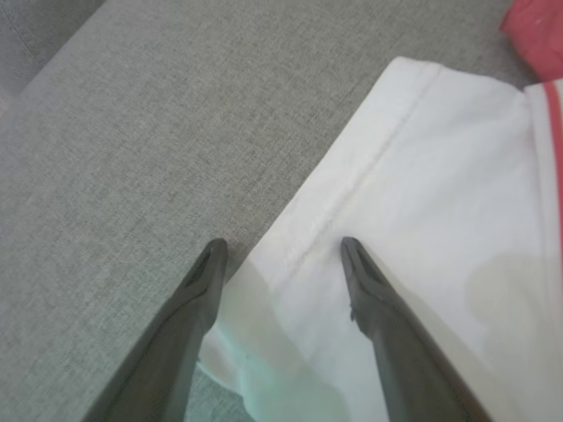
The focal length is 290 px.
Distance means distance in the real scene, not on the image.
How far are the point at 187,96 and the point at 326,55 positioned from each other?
0.218 ft

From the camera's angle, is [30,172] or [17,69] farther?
[17,69]

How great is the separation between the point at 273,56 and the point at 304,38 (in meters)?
0.02

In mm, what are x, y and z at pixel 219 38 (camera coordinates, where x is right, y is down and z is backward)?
(-30, -85, -143)

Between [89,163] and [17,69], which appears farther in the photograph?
[17,69]

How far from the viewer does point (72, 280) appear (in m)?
0.12

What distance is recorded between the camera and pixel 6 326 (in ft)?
0.40

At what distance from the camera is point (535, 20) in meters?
0.11

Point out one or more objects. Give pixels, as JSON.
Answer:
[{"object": "sleeve", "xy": [434, 175]}]

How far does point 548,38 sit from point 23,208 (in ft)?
0.80

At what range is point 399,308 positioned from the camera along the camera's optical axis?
0.07 metres

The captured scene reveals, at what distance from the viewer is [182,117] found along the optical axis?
13.4 cm

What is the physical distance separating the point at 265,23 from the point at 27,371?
7.53 inches

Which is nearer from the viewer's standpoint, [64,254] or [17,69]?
[64,254]

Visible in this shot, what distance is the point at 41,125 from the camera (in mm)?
148

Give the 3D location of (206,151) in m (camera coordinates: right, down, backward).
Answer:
(-0.033, -0.026, -0.127)

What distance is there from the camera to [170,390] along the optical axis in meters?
0.06

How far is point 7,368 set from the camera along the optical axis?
0.12 meters
